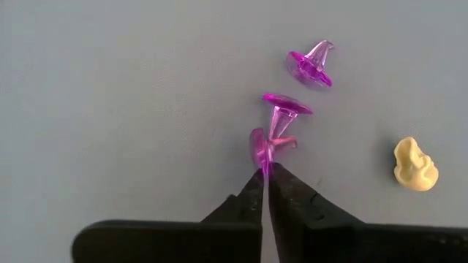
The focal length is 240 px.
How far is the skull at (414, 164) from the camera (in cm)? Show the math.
True size ≈ 1.7 cm
Edge pixels: (397, 180), (426, 155)
Size in the image = √((426 - 397)² + (180 - 155)²) = 38 px
Distance from the camera = focal length × true size / size in the image = 240 × 1.7 / 38 = 10.7 cm
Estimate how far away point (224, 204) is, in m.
0.066
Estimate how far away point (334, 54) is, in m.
0.111
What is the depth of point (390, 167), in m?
0.116
